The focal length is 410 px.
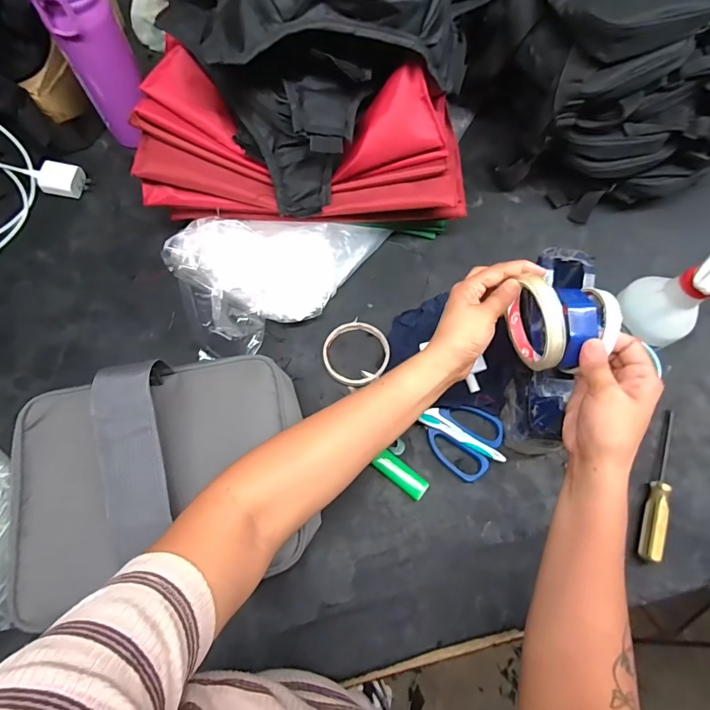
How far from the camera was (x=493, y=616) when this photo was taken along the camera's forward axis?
41.7 cm

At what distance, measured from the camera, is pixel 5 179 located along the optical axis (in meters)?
0.575

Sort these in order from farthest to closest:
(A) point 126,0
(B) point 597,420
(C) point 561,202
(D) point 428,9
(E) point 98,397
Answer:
(A) point 126,0, (C) point 561,202, (D) point 428,9, (E) point 98,397, (B) point 597,420

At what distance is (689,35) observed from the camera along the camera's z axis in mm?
433

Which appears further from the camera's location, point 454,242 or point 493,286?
point 454,242

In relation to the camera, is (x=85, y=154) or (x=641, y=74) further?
(x=85, y=154)

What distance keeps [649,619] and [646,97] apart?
1.199m

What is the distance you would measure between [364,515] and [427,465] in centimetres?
9.1

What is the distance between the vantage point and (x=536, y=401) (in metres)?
0.416

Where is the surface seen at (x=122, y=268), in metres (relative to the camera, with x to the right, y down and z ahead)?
(-0.314, -0.117, 0.547)

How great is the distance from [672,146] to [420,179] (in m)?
0.324

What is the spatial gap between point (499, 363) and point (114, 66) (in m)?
0.617

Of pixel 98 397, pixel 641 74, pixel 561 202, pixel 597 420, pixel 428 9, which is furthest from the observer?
pixel 561 202

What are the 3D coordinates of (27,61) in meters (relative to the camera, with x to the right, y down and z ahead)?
(-0.439, -0.393, 0.544)

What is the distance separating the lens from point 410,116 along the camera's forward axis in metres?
0.469

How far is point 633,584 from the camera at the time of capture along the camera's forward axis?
43.8 cm

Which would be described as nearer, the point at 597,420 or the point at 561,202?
the point at 597,420

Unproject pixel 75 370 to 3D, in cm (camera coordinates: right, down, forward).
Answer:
(-34.2, 1.9, 49.6)

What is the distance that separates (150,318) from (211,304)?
0.132m

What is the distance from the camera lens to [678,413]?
0.498 metres

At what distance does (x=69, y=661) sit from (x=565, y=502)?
1.131 feet

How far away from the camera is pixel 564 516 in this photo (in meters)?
0.338

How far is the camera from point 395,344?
0.510m
